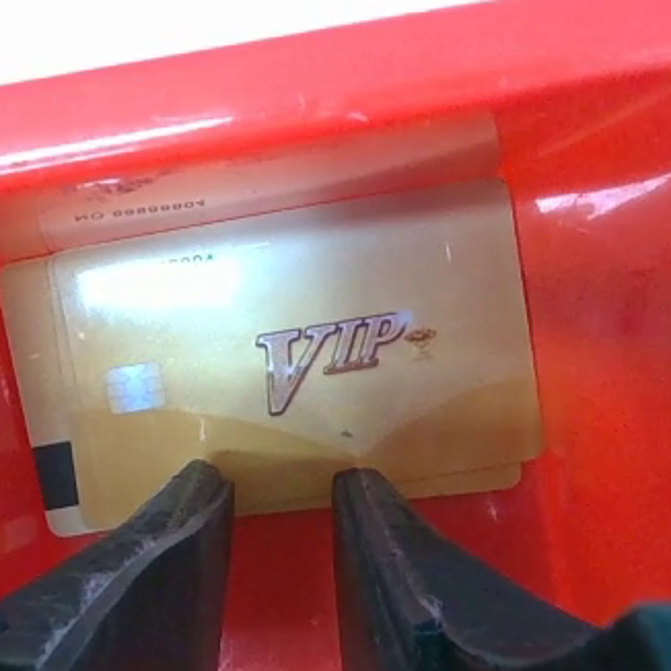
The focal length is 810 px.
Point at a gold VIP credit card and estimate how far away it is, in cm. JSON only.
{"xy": [287, 348], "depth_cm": 14.3}
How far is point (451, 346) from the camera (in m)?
0.141
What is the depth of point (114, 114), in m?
0.093
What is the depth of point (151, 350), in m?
0.141
